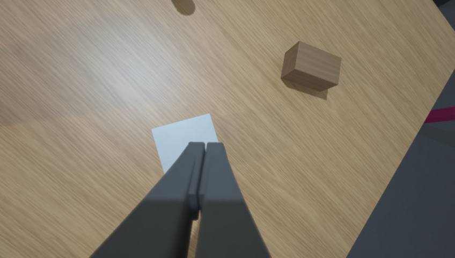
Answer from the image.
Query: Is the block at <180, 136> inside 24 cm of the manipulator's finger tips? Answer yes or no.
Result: yes
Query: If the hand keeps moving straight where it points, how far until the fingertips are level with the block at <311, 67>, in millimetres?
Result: 206 mm
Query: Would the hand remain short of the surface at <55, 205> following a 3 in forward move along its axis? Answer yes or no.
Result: no
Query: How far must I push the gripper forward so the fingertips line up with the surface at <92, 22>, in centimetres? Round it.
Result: 19 cm
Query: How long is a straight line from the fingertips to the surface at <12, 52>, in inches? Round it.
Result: 11 in
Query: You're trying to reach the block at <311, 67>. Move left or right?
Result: right
